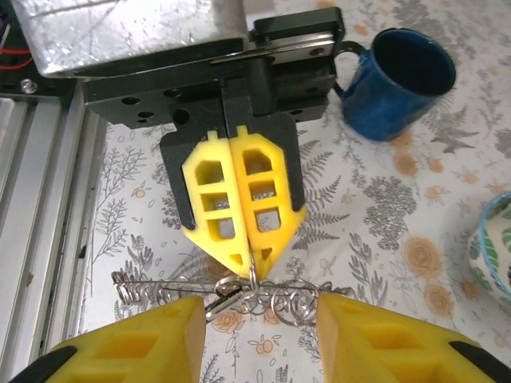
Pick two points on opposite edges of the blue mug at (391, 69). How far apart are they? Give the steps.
Actual size ≈ 9.7 cm
Opposite edges: (381, 31), (408, 125)
Apparent size = sqrt((408 - 381)^2 + (125 - 31)^2) = 98 px
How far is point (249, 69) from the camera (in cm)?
11.2
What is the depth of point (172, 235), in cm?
27.4
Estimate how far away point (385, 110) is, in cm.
30.8
